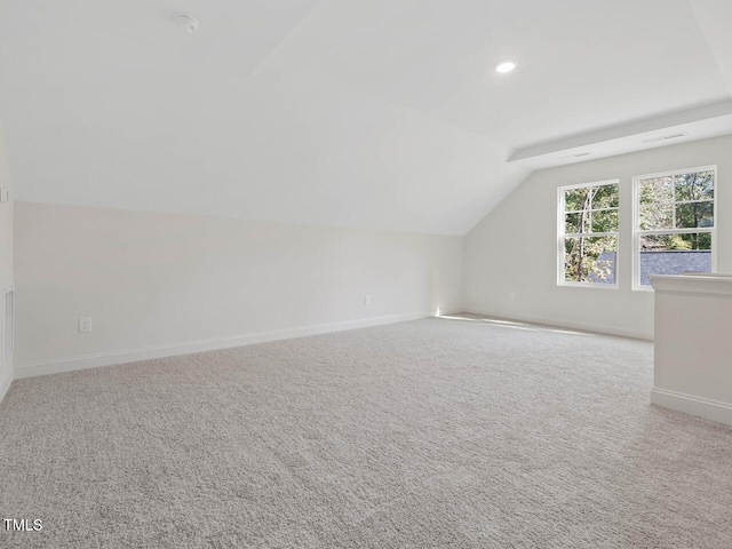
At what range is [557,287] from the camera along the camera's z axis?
5660 millimetres

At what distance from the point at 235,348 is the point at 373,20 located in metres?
3.28

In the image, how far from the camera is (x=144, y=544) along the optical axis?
128 centimetres

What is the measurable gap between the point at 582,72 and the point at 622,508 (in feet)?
10.0

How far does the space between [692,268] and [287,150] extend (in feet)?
15.7

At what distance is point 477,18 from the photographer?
2391 mm

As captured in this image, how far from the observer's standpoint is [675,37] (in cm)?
261

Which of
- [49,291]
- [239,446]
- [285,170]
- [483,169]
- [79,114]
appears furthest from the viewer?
[483,169]

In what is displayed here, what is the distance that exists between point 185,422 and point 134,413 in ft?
1.32

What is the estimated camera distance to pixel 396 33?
2521 mm

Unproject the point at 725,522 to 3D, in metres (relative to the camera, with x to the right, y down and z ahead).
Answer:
(1.31, 0.91, 1.42)

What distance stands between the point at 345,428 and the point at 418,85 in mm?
2721

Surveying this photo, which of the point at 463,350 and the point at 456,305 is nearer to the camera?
the point at 463,350

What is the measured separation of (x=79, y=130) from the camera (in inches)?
112

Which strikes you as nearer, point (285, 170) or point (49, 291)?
point (49, 291)

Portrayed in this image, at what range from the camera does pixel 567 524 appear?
54.9 inches

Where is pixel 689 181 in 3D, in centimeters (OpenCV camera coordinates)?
(380, -110, 455)

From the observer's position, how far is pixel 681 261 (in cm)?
462

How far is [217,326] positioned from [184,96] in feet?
7.46

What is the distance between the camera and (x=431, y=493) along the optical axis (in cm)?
158

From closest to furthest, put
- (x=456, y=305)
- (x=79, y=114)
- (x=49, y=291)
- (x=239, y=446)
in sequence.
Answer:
(x=239, y=446) → (x=79, y=114) → (x=49, y=291) → (x=456, y=305)

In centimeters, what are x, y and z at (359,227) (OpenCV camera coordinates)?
(-9, -66, 538)

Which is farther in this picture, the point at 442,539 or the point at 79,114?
the point at 79,114
